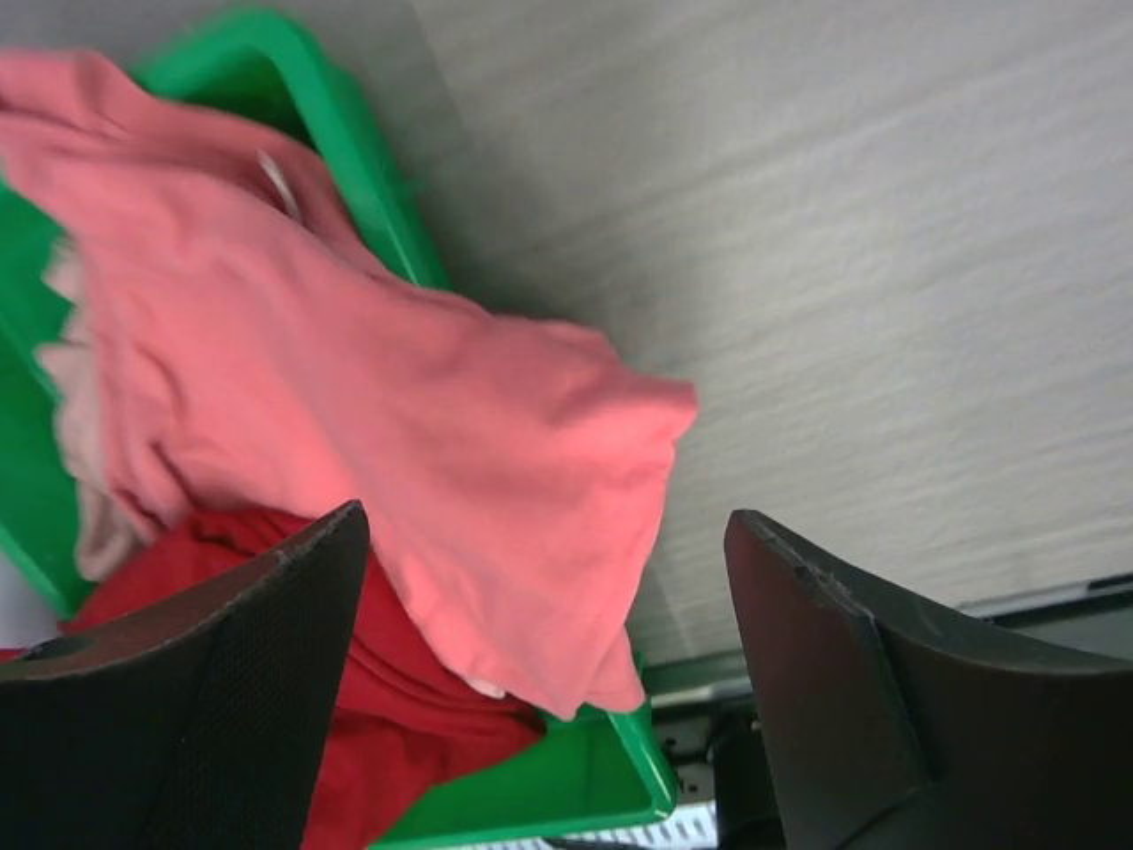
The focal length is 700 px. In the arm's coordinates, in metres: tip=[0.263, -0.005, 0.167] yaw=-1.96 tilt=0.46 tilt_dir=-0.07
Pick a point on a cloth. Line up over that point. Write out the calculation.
Cloth: pixel (277, 372)
Where the gripper would land: (594, 376)
Gap right in the picture: about -0.119 m
Gap up in the picture: about -0.011 m
Picture right, in the arm's axes = (cos(yaw), sin(yaw)) = (cos(-1.96), sin(-1.96)) = (-0.379, -0.925)
Picture up, in the arm's axes = (-sin(yaw), cos(yaw)) = (0.925, -0.379)
Move = gap right * picture right + gap up * picture up = -0.119 * (-0.379, -0.925) + (-0.011) * (0.925, -0.379) = (0.035, 0.114) m
Target = tip + move = (0.263, -0.005) + (0.035, 0.114) = (0.298, 0.109) m
Distance to move = sqrt(0.035^2 + 0.114^2) = 0.119 m
Lined up to begin with (within 0.02 m)? 0.119 >= 0.02, so no
